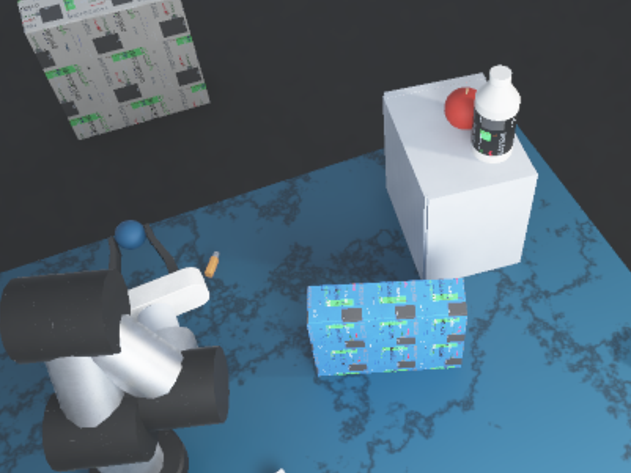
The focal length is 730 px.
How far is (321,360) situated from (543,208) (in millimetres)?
503

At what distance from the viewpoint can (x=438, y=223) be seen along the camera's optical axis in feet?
3.562

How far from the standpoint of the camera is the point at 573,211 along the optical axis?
1.278m

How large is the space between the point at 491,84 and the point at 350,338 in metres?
0.407

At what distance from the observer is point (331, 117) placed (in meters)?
2.666

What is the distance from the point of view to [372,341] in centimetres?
105.4

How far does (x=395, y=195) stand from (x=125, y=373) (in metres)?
0.573

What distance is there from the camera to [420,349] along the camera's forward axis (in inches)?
42.24

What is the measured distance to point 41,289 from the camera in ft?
2.761

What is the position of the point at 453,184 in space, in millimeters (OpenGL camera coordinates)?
(201, 76, -1049)

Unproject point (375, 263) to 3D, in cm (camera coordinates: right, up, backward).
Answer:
(10.3, -4.6, -125.5)

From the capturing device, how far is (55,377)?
878 mm

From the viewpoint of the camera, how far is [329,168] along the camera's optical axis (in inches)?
54.98

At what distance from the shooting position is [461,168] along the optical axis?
106.6cm

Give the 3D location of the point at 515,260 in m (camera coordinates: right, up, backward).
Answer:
(0.339, -0.040, -1.215)
